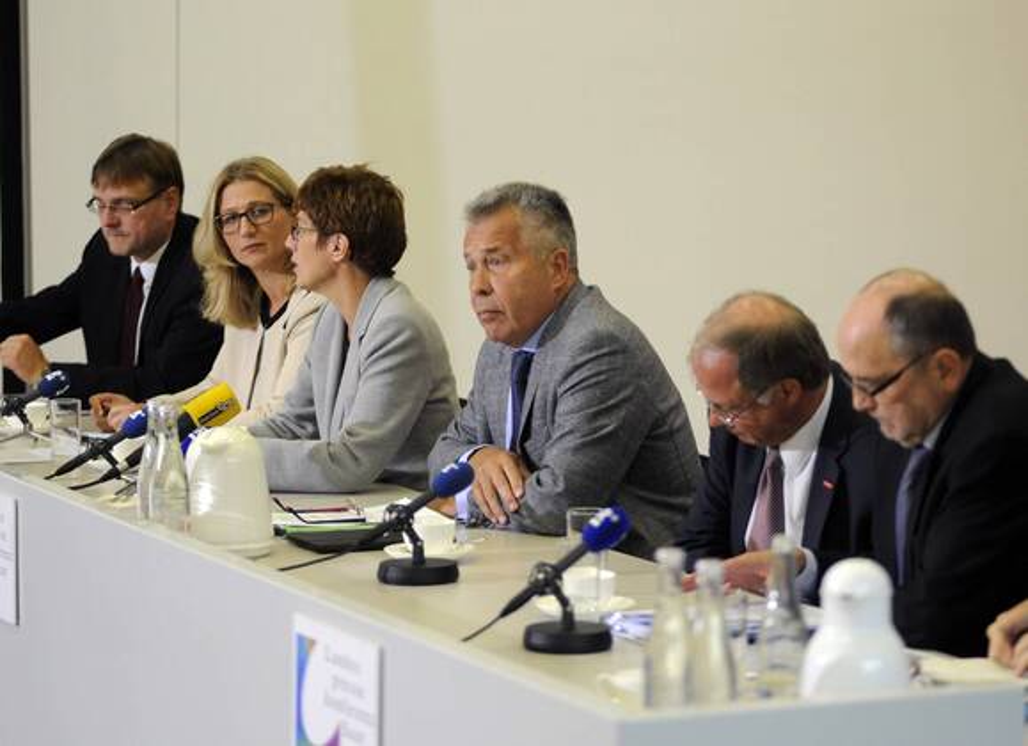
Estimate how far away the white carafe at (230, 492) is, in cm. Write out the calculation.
Opposite edges: (226, 426), (233, 552)
Actual size parallel to the image plane ≈ 20.0 cm
Size in pixels = √((233 − 226)² + (552 − 426)²) = 126 px
Focal length ≈ 3260 px
Distance from the camera = focal length × actual size ÷ size in pixels = 3260 × 20.0 ÷ 126 = 517.5 cm
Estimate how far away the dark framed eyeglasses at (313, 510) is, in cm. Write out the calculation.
Opposite edges: (276, 510), (364, 511)
Actual size parallel to the image plane ≈ 16.7 cm
Size in pixels = √((364 − 276)² + (511 − 510)²) = 88 px
Distance from the camera = focal length × actual size ÷ size in pixels = 3260 × 16.7 ÷ 88 = 618.7 cm
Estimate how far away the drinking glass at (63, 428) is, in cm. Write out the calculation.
Opposite edges: (65, 398), (65, 458)
Actual size parallel to the image plane ≈ 13.8 cm
Size in pixels = 458 − 398 = 60 px
Distance from the camera = focal length × actual size ÷ size in pixels = 3260 × 13.8 ÷ 60 = 749.8 cm
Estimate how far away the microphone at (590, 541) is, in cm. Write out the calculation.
Opposite edges: (500, 611), (630, 525)
Actual size parallel to the image plane ≈ 17.9 cm
Size in pixels = √((630 − 500)² + (611 − 525)²) = 156 px
Distance from the camera = focal length × actual size ÷ size in pixels = 3260 × 17.9 ÷ 156 = 374.1 cm
